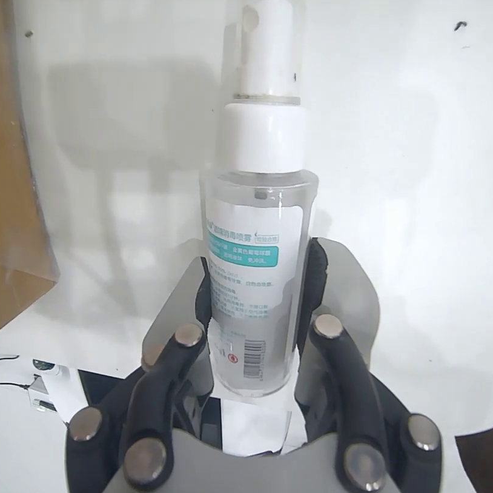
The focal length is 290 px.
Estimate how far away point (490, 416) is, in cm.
17.4
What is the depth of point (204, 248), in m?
0.141
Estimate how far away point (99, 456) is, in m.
0.061
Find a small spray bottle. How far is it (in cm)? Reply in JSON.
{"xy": [257, 192], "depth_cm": 8.3}
